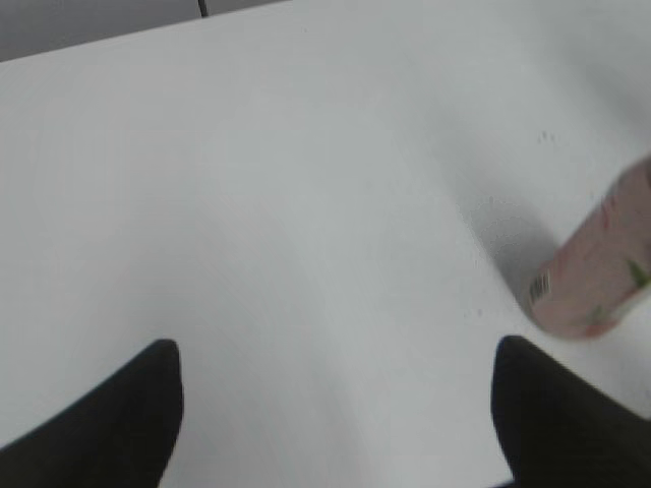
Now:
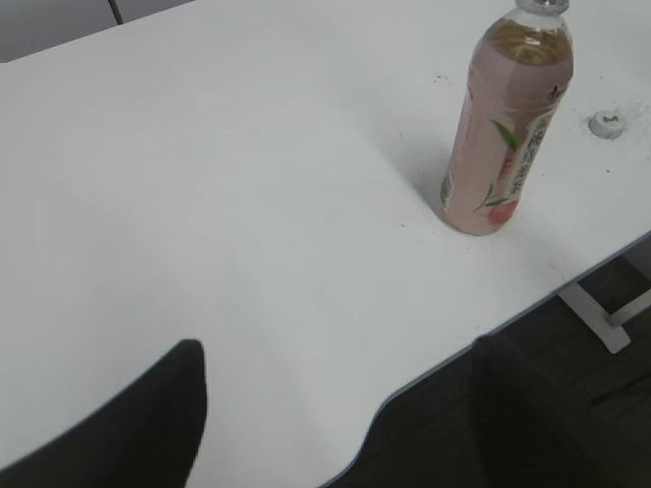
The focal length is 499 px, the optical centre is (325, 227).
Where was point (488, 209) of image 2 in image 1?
[587, 325]
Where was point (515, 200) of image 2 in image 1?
[618, 320]
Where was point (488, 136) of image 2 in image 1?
[612, 267]
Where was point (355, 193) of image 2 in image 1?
[433, 265]
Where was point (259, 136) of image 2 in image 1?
[335, 177]
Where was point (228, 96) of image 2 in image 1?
[306, 121]
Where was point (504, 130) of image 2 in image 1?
[636, 270]
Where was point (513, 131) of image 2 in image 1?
[647, 273]
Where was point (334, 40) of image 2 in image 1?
[428, 65]
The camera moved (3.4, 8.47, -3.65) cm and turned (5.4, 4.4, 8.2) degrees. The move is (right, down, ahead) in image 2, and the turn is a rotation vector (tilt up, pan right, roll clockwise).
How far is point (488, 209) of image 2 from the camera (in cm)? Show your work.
In image 1: (587, 325)
Lens distortion: small
Corrected for the turn = (587, 325) rotated by (-5.4, -4.4, -8.2) degrees = (559, 335)
Parallax in y = 335 - 209 = 126 px
Pixels from centre = 335 - 227 = 108 px
Depth = (focal length · move down - pixels from centre · move ahead) / parallax = (499 · 8.47 - 108 · (-3.65)) / 126 = (4226.53 - (-394.2)) / 126 = 4620.73 / 126 = 36.7 cm
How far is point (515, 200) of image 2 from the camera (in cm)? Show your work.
In image 1: (618, 320)
Lens distortion: small
Corrected for the turn = (618, 320) rotated by (-5.4, -4.4, -8.2) degrees = (586, 325)
Parallax in y = 325 - 200 = 125 px
Pixels from centre = 325 - 227 = 98 px
Depth = (focal length · move down - pixels from centre · move ahead) / parallax = (499 · 8.47 - 98 · (-3.65)) / 125 = (4226.53 - (-357.7)) / 125 = 4584.23 / 125 = 36.7 cm
